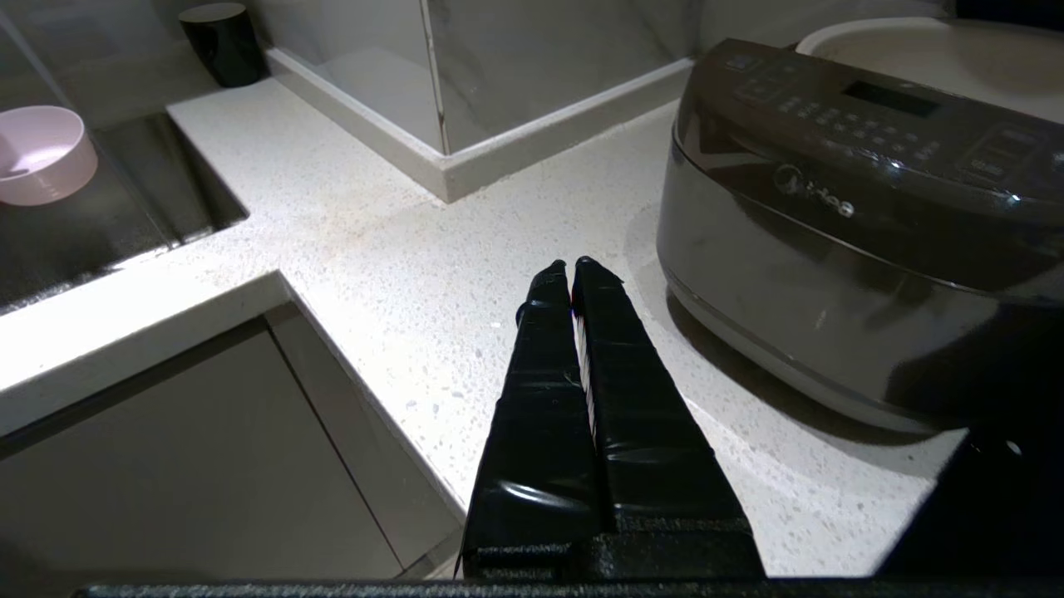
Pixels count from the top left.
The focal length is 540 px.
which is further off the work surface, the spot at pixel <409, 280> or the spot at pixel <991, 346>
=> The spot at pixel <991, 346>
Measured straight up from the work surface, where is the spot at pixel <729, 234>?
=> Approximately 12.2cm
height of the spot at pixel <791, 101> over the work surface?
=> Approximately 19.1cm
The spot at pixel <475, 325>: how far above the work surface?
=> Approximately 0.0cm
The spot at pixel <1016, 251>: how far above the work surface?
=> Approximately 17.1cm
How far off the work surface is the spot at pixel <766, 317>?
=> Approximately 8.3cm
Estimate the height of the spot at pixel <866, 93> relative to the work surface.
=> Approximately 19.6cm
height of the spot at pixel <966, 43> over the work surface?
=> Approximately 15.4cm
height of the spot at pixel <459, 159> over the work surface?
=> Approximately 3.8cm
